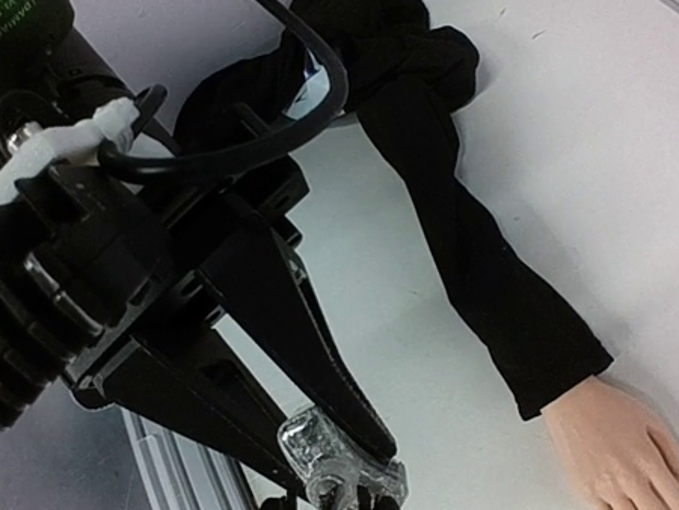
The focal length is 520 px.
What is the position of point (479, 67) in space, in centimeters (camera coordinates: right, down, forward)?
(16.2, -21.7, 56.1)

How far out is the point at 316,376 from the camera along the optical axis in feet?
0.445

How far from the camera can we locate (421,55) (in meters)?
0.492

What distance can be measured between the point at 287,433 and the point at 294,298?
38 mm

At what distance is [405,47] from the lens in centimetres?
50.4

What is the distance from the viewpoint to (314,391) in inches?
5.35

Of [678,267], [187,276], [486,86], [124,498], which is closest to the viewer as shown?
[187,276]

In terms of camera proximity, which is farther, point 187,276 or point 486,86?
point 486,86

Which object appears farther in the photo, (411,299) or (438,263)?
(411,299)

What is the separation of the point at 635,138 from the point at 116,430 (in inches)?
23.97

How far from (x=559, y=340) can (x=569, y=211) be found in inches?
5.48

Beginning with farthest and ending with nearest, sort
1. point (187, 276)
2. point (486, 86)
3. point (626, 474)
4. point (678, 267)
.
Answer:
point (486, 86) > point (678, 267) > point (626, 474) > point (187, 276)

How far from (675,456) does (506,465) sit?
13.8 cm

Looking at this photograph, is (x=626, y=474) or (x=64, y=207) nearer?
(x=64, y=207)

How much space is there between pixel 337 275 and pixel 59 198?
0.428m

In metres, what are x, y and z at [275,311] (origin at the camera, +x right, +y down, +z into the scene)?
(-0.017, 0.015, 0.133)

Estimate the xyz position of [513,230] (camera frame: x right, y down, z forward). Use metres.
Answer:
(0.161, -0.023, 0.464)

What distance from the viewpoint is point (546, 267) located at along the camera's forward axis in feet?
1.439

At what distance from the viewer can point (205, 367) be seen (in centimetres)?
14.7

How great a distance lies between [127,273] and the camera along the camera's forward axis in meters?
0.063

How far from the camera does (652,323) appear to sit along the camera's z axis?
15.30 inches

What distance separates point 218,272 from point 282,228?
5.6 cm

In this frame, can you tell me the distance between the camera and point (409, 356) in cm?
43.8
